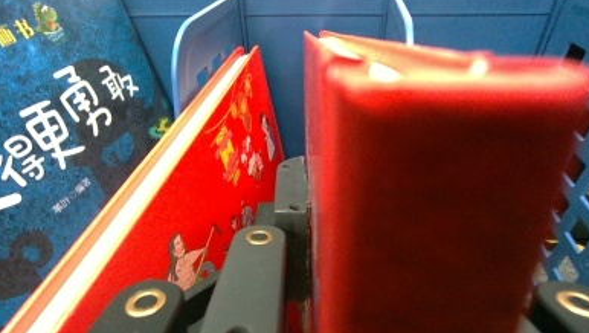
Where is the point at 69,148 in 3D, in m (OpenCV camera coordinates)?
(-0.105, -0.008, 0.154)

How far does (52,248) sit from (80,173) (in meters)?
0.036

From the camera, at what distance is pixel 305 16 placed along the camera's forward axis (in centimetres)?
18.0

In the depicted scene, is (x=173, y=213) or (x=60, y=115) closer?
(x=173, y=213)

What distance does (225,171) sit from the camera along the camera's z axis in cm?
12.9

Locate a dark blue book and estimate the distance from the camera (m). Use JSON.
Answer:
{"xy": [41, 124], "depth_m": 0.142}

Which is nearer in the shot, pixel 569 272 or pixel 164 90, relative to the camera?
pixel 569 272

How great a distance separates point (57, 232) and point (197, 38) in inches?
4.16

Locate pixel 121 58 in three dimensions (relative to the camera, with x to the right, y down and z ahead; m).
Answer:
(-0.098, -0.061, 0.187)

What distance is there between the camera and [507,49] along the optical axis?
175 millimetres

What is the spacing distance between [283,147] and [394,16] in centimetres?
11.5

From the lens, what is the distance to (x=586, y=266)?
0.434 feet

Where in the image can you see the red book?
[446, 202]

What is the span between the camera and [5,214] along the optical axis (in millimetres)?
128

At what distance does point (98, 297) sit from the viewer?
6.1 cm

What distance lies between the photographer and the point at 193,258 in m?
0.103

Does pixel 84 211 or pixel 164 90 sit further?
pixel 164 90

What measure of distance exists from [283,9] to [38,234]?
0.519 feet

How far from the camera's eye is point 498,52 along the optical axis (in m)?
0.176
